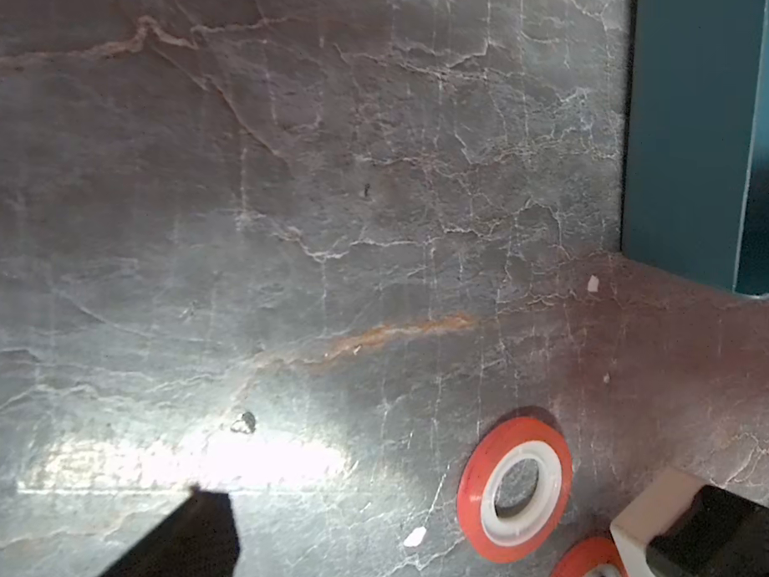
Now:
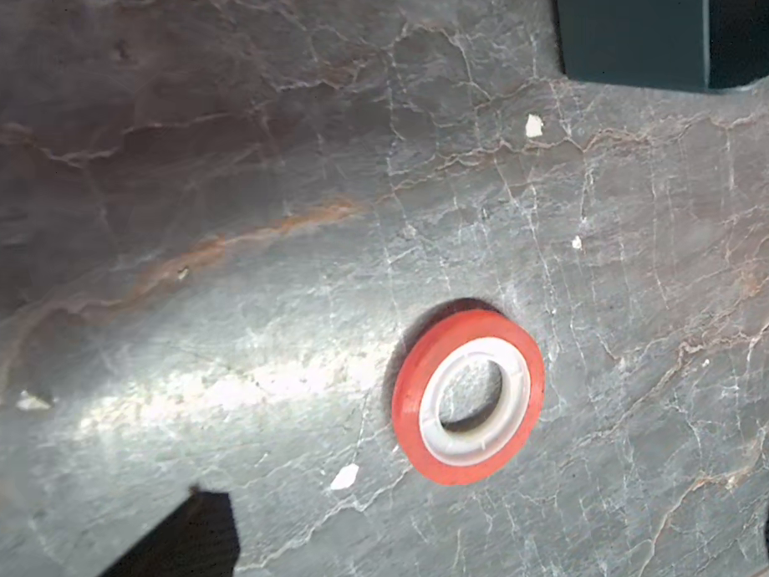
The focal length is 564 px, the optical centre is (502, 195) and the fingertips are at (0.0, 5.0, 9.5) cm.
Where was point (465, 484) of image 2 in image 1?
[498, 564]
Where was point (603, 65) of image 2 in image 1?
[654, 253]
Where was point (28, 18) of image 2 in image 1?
[321, 162]
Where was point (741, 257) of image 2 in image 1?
[719, 414]
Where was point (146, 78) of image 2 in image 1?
[373, 210]
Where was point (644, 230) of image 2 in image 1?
[653, 377]
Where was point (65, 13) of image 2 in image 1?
[342, 163]
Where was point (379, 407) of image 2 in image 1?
[451, 482]
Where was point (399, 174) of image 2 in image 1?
[503, 303]
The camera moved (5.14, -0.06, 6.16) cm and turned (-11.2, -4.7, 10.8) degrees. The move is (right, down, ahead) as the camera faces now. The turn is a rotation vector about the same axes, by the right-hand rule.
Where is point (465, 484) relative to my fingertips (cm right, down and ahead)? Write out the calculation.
Match in image 1: (498, 564)
Lens distortion: small
Without the rotation = (498, 564) rotated by (11.2, 4.7, -10.8) degrees = (596, 416)
Parallax in x = 596 − 465 = 131 px
Pixels from centre = 596 − 502 = 94 px
Depth = (focal length × move right − pixels from centre × move ahead) ÷ parallax = (564 × 5.14 − 94 × 6.16) ÷ 131 = (2898.96 − 579.04) ÷ 131 = 2319.92 ÷ 131 = 17.7 cm
Right of the camera ≈ -1.1 cm
Down from the camera ≈ 8.5 cm
From the fingertips = (right, down, depth) − fingertips = (-1.1, 8.5, 17.7) − (0.0, 5.0, 9.5) = (-1.1, 3.5, 8.2) cm
Between the fingers? no
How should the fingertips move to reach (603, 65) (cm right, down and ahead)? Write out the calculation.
Match in image 1: (654, 253)
Lens distortion: small
Without the rotation = (654, 253) rotated by (11.2, 4.7, -10.8) degrees = (703, 108)
Parallax in x = 703 − 603 = 100 px
Pixels from centre = 703 − 502 = 201 px
Depth = (focal length × move right − pixels from centre × move ahead) ÷ parallax = (564 × 5.14 − 201 × 6.16) ÷ 100 = (2898.96 − 1238.16) ÷ 100 = 1660.8 ÷ 100 = 16.6 cm
Right of the camera ≈ 3.0 cm
Down from the camera ≈ -3.6 cm
From the fingertips = (right, down, depth) − fingertips = (3.0, -3.6, 16.6) − (0.0, 5.0, 9.5) = (3.0, -8.6, 7.1) cm
Between the fingers? no
